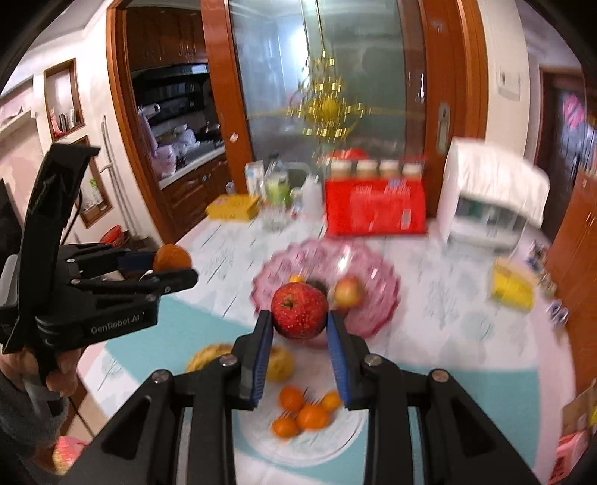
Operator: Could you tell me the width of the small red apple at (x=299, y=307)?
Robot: 2.9 cm
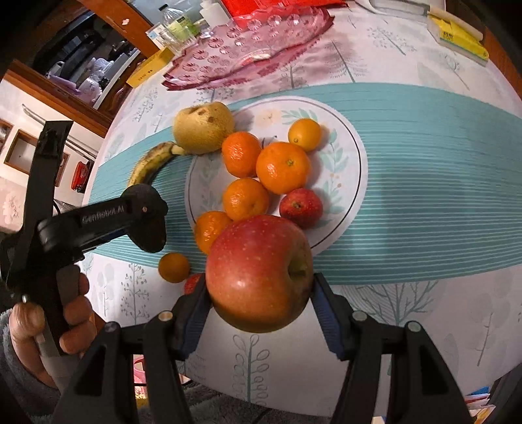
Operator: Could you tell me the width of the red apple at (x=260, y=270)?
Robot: 5.4 cm
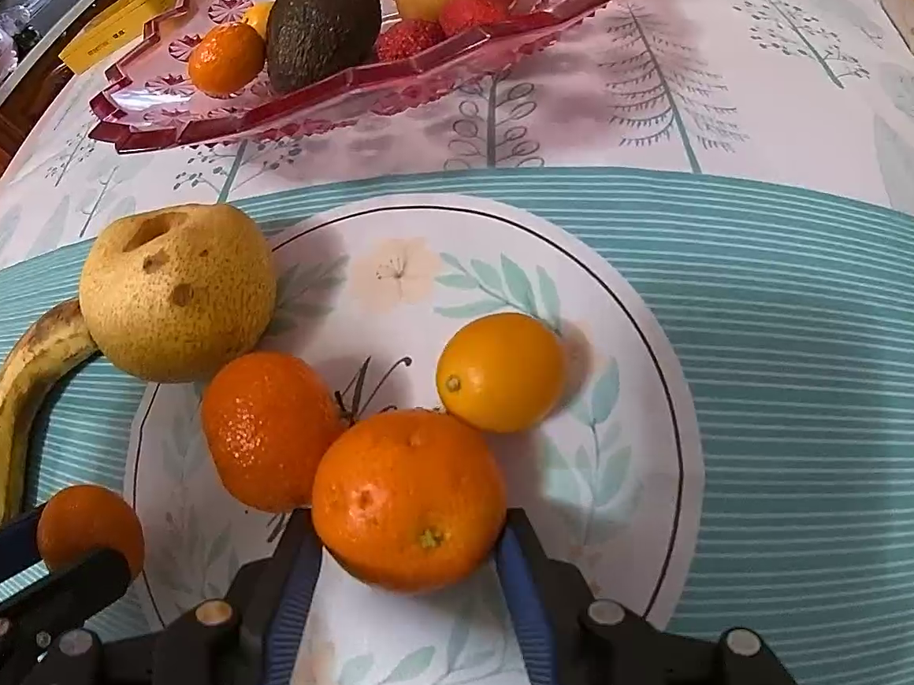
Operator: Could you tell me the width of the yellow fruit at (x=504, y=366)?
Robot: 3.1 cm
